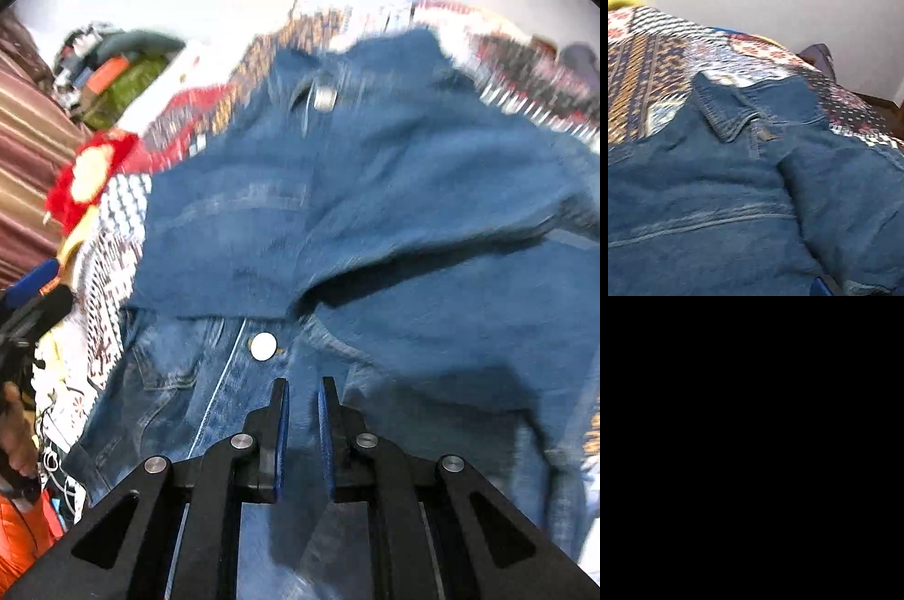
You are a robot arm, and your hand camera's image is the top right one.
Give the 3D distance separating the patchwork quilt at (623, 78) and point (868, 57).
1.853 m.
Give the 3D distance separating point (643, 229) and point (705, 40).
0.504 m.
Give the 3D distance separating point (841, 56) and point (801, 246).
1.791 m.
Give the 3D distance separating point (877, 19) and point (641, 79).
1.773 m.
Figure out whether the patchwork quilt at (623, 78) or point (868, 57) is nearer the camera.
The patchwork quilt at (623, 78).
What's the depth of point (705, 40) in this frame?
0.612 m.
